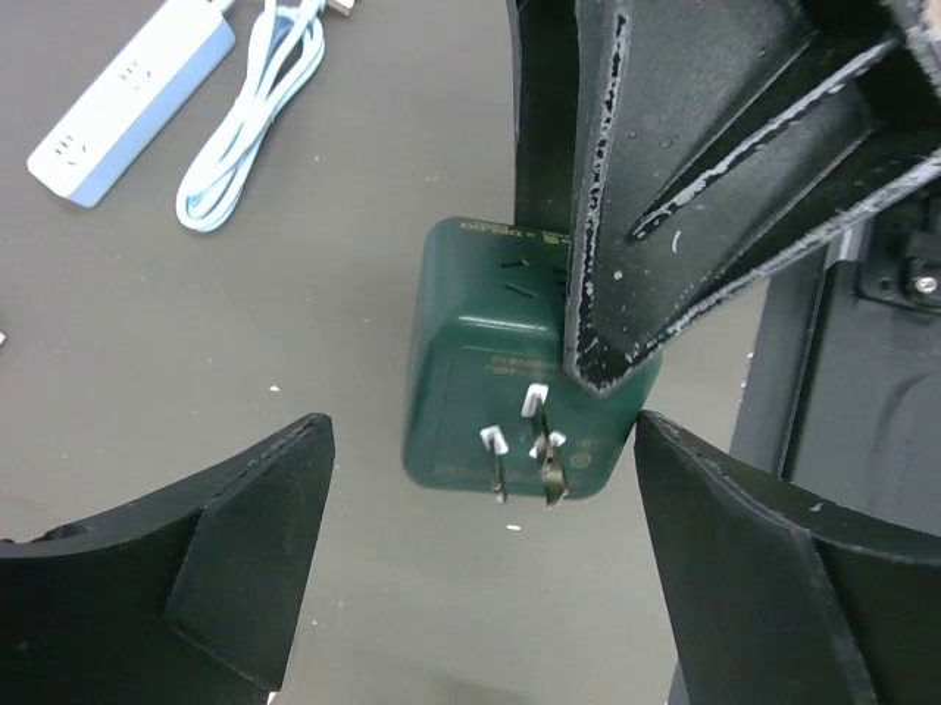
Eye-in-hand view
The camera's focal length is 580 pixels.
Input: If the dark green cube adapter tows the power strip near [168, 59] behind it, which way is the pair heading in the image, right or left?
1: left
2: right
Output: 2: right
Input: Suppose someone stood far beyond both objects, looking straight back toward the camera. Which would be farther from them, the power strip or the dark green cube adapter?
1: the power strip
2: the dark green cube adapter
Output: 2: the dark green cube adapter
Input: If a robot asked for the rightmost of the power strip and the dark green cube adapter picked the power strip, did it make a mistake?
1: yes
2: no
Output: 1: yes
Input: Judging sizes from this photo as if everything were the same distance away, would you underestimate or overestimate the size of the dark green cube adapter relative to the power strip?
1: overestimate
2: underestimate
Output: 1: overestimate
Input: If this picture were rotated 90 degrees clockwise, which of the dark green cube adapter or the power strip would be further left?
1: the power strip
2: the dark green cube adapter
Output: 2: the dark green cube adapter
